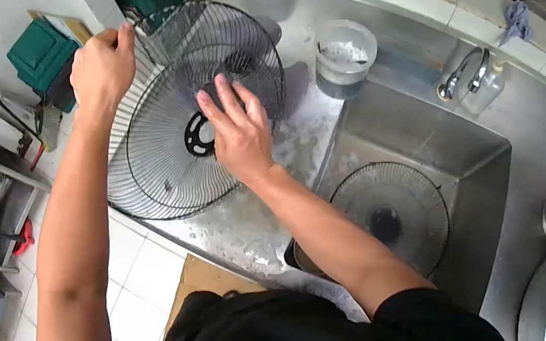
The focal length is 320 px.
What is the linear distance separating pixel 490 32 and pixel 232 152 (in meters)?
0.662

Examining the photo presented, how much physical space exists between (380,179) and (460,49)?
1.610 feet

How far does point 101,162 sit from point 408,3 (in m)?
0.713

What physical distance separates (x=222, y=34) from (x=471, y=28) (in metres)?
0.653

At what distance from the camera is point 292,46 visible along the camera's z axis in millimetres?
811

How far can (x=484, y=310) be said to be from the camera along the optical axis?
0.571m

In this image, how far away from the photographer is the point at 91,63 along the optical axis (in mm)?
327

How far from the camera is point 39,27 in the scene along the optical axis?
1208mm

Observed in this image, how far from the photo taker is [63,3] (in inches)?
44.67

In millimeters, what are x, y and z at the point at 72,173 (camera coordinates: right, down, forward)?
(-222, 6, 302)

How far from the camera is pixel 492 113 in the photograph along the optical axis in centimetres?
73.1

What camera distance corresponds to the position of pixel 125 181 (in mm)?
725

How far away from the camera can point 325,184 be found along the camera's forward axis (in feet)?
3.328

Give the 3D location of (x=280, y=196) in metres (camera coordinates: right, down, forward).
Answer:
(0.012, 0.039, 0.469)

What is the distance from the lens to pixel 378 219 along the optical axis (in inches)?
38.10

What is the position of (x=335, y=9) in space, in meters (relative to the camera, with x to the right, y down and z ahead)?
(0.185, -0.453, 0.805)
